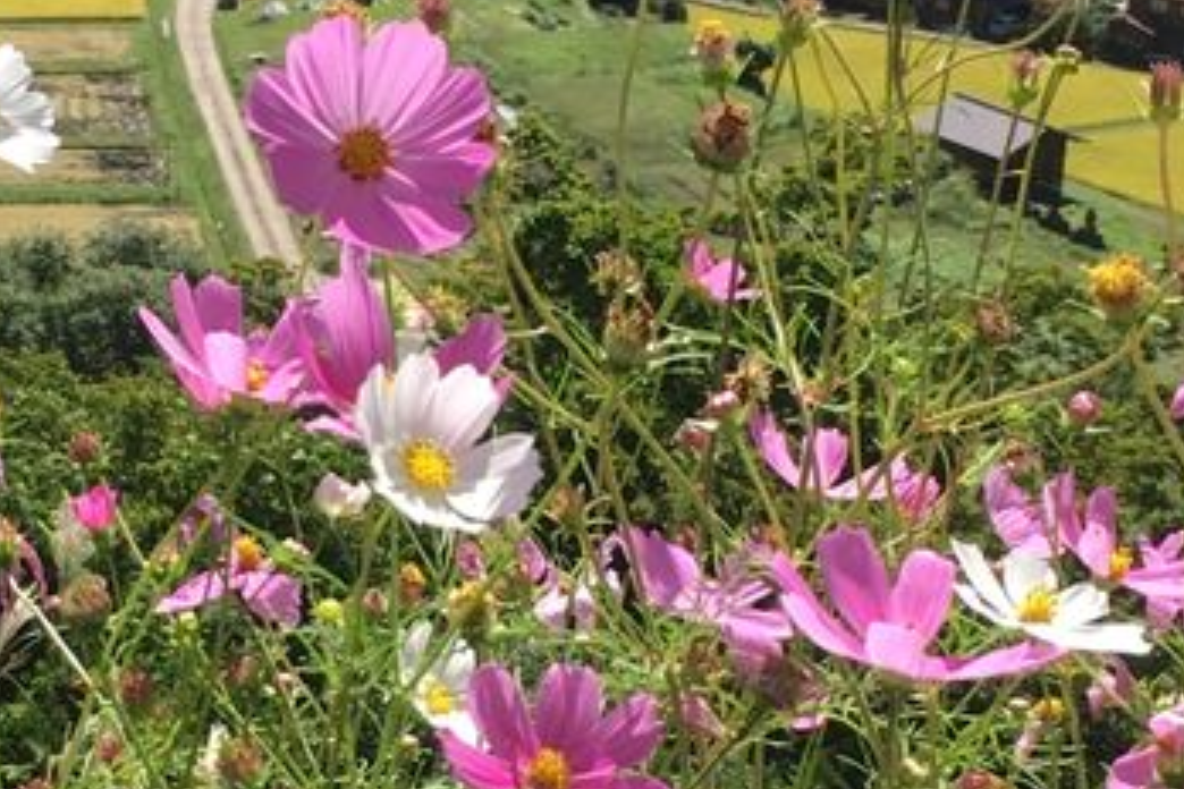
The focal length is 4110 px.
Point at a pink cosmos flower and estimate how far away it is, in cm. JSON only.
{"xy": [886, 610], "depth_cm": 116.4}
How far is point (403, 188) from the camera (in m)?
1.172
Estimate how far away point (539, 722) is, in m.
1.174
